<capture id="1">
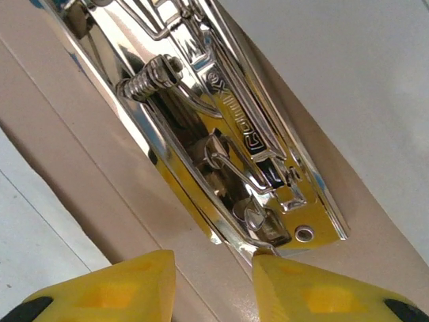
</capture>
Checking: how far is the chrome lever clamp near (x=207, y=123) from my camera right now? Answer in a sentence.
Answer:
It's 83 millimetres away.
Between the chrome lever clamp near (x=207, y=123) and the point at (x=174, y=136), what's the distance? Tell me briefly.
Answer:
Roughly 10 millimetres.
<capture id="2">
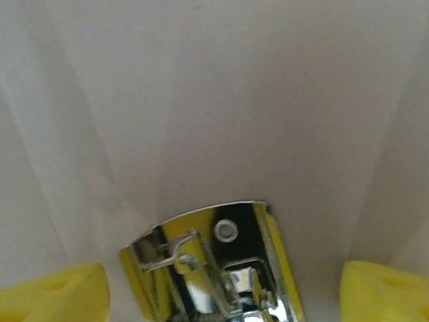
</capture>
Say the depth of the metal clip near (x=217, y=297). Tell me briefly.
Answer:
Looks like 100 millimetres.
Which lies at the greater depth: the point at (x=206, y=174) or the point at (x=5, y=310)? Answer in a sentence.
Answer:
The point at (x=206, y=174) is further.
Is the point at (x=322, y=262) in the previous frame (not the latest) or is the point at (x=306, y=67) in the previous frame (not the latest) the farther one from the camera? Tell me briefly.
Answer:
The point at (x=322, y=262) in the previous frame (not the latest).
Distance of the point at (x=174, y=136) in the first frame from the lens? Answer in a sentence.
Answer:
The camera is 85 millimetres from the point at (x=174, y=136) in the first frame.
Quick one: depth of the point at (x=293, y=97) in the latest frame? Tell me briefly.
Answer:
Estimated at 87 millimetres.
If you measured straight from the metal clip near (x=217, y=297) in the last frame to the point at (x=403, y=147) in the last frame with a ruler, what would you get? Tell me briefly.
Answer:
roughly 57 millimetres
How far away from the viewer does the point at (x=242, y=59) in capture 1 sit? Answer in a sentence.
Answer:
The point at (x=242, y=59) in capture 1 sits about 74 millimetres away.
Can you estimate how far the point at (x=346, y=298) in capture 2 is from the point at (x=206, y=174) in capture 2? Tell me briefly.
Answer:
Roughly 43 millimetres in a straight line.
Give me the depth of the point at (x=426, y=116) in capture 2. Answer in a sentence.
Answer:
I'd estimate 82 millimetres.
